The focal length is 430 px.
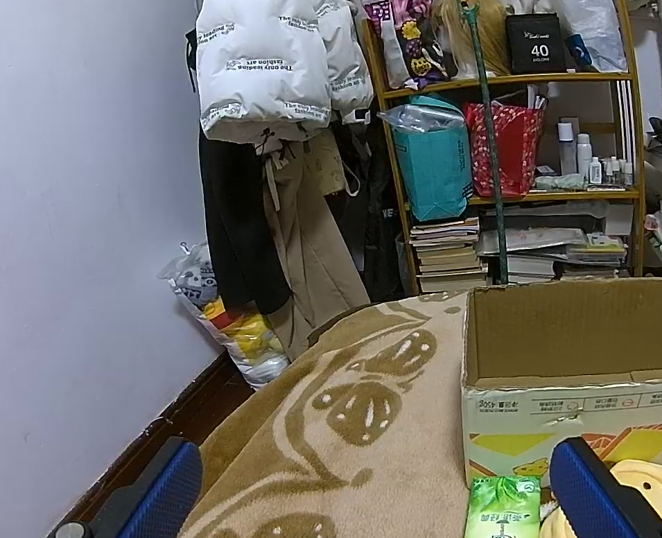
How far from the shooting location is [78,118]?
0.927 meters

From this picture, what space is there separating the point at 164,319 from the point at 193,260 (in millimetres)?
188

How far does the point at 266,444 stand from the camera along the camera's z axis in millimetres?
439

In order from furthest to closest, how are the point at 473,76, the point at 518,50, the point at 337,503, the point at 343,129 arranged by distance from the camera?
the point at 343,129, the point at 473,76, the point at 518,50, the point at 337,503

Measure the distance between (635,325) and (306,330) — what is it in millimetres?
1005

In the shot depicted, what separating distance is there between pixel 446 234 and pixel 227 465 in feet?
2.864

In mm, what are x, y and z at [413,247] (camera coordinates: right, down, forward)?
(238, -63, 1228)

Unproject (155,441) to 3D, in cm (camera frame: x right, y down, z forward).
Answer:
(-51.6, 47.5, 108.5)

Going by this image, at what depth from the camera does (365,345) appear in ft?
1.884

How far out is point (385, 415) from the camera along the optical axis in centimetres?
42.3

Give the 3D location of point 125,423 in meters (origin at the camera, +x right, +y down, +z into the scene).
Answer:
(-0.578, 0.402, 1.025)

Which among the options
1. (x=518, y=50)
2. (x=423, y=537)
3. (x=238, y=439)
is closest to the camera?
(x=423, y=537)

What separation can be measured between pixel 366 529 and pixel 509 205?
101.7cm

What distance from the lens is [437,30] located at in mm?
1024

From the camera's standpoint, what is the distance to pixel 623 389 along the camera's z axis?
0.215 m

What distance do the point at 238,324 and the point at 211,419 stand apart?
1.126ft

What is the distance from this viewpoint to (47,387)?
836 mm

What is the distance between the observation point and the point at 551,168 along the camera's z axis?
1.131 m

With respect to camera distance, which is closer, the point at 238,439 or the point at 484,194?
the point at 238,439

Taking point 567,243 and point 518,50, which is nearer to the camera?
point 518,50

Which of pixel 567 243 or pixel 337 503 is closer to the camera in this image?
pixel 337 503

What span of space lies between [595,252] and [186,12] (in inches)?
59.19

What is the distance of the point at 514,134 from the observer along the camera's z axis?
996 millimetres
